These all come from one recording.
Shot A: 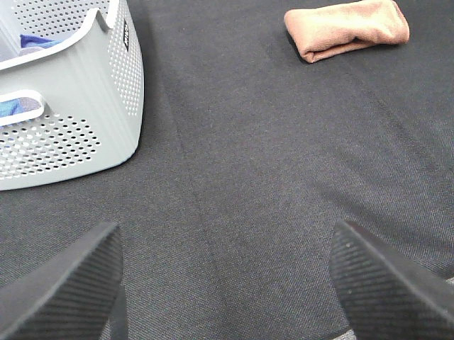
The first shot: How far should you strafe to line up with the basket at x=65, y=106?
6.3 inches to the left
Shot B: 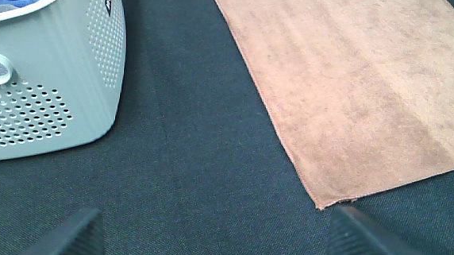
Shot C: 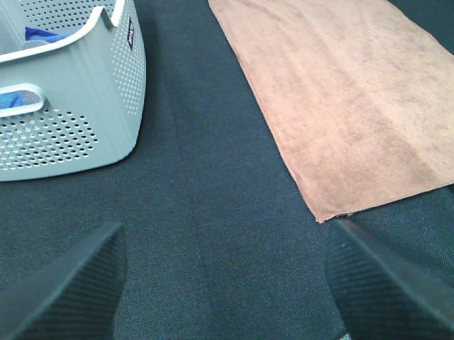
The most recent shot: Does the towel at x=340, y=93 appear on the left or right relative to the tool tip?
right
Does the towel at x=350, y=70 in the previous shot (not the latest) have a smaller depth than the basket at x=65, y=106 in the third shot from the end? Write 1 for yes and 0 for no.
0
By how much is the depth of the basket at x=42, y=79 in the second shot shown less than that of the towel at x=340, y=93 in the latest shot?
5.9 inches
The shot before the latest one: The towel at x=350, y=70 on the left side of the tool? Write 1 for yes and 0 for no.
0
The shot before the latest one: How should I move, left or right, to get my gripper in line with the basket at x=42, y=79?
left
